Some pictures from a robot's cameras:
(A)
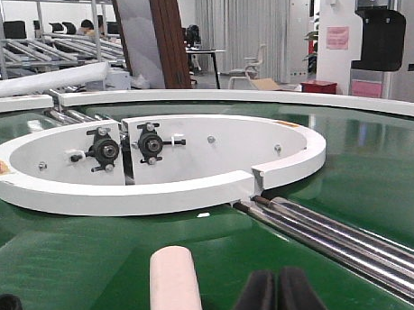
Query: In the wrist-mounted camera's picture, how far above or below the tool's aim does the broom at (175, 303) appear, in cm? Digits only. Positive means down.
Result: +12.9
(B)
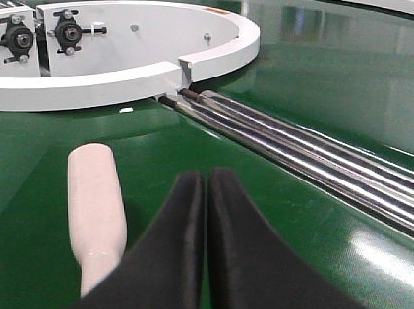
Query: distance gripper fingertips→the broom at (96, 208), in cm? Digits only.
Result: 23.1
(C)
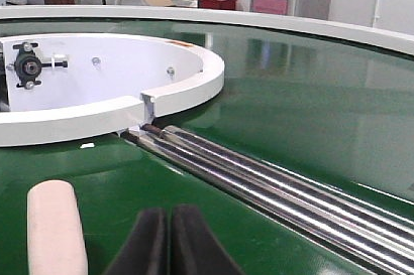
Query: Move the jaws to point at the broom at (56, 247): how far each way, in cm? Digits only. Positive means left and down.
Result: (+7.0, +12.8)
